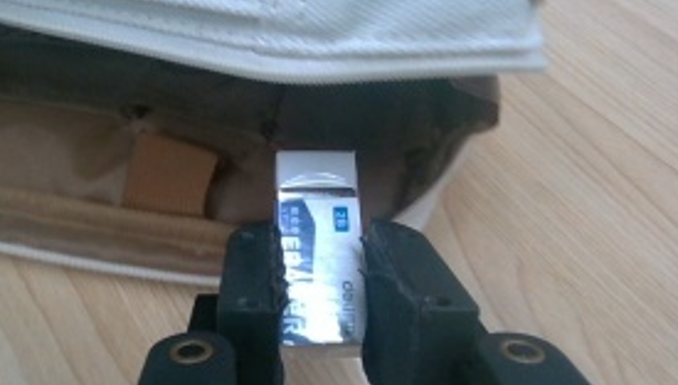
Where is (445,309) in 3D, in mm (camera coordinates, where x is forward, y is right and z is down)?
(72, 14, 15)

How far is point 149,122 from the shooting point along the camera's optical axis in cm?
15.7

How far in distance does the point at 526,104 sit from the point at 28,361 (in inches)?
6.55

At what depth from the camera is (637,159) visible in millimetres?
172

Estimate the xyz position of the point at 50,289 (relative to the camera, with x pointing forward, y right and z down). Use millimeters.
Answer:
(140, -80, 27)

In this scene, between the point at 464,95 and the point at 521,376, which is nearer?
the point at 521,376

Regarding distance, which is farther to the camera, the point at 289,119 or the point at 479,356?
the point at 289,119

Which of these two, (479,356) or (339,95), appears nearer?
(479,356)

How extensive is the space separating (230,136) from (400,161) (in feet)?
0.16

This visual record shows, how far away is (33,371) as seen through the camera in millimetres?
128

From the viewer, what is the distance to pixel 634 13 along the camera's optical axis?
8.12 inches

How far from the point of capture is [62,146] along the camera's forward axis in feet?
0.52

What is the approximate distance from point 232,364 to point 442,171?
0.311ft

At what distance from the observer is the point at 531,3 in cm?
8.8

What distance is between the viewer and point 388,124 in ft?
0.53

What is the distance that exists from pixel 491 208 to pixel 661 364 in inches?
2.22

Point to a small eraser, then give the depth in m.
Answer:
[319, 245], 0.090 m

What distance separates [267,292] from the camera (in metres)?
0.08
